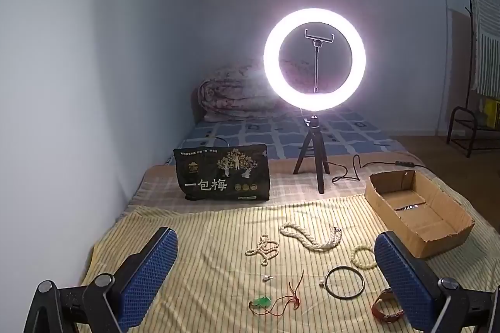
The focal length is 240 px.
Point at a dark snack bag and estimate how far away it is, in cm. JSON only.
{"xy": [222, 175], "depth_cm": 58.5}
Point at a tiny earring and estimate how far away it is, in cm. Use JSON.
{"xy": [267, 278], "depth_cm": 38.1}
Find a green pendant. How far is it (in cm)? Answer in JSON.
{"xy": [263, 302], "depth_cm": 33.4}
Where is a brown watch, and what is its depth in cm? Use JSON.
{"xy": [384, 308], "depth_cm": 30.2}
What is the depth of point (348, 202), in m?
0.577
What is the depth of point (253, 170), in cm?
57.8
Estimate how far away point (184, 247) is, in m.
0.444
